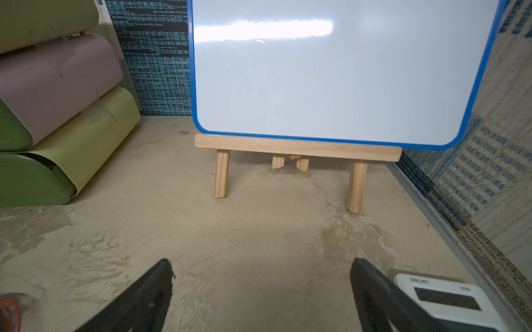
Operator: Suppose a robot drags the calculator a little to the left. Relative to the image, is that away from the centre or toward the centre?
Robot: toward the centre
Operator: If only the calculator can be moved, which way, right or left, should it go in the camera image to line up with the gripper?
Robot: left
